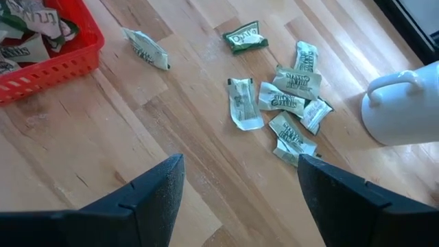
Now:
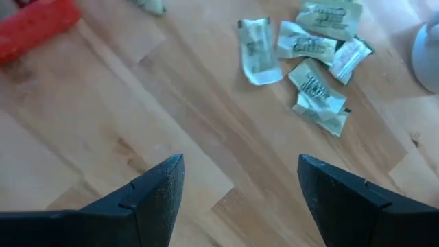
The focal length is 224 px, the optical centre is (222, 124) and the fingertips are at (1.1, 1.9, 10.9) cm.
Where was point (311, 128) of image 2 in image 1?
[290, 172]
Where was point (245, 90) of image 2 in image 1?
[233, 134]
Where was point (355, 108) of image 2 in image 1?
[325, 154]
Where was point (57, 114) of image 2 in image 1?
[59, 146]
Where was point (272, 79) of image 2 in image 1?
[255, 126]
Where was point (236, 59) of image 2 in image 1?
[225, 108]
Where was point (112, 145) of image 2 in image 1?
[108, 178]
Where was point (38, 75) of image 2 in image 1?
[49, 110]
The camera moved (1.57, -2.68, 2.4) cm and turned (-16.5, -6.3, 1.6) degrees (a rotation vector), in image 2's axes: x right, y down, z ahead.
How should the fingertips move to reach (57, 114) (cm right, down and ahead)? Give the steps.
Match in image 1: (59, 146)
Lens distortion: small
Corrected for the turn = (59, 146) rotated by (16.5, 6.3, -1.6) degrees = (92, 86)
Parallax in x = 92 − 57 = 35 px
Pixels from centre = 92 − 222 = -130 px
Depth = (focal length × move right − pixels from centre × move ahead) / parallax = (224 × 1.57 − (-130) × 2.4) / 35 = (351.68 − (-312)) / 35 = 663.68 / 35 = 19.0 cm
Right of the camera ≈ -14.3 cm
Down from the camera ≈ -0.8 cm
From the fingertips = (right, down, depth) − fingertips = (-14.3, -0.8, 19.0) − (1.1, 1.9, 10.9) = (-15.4, -2.7, 8.1) cm
Between the fingers? no
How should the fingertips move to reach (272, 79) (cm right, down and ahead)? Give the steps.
Match in image 1: (255, 126)
Lens distortion: small
Corrected for the turn = (255, 126) rotated by (16.5, 6.3, -1.6) degrees = (282, 58)
Parallax in y = 58 − 79 = -21 px
Pixels from centre = 58 − 124 = -66 px
Depth = (focal length × move down − pixels from centre × move ahead) / parallax = (224 × (-2.68) − (-66) × 2.4) / (-21) = (-600.32 − (-158.4)) / (-21) = -441.92 / (-21) = 21.0 cm
Right of the camera = (x − centre x) × depth / focal length = (272 − 222) × 21.0 / 224 = 4.7 cm
Down from the camera = (y − centre y) × depth / focal length = (79 − 124) × 21.0 / 224 = -4.2 cm
From the fingertips = (right, down, depth) − fingertips = (4.7, -4.2, 21.0) − (1.1, 1.9, 10.9) = (3.6, -6.1, 10.1) cm
Between the fingers? no
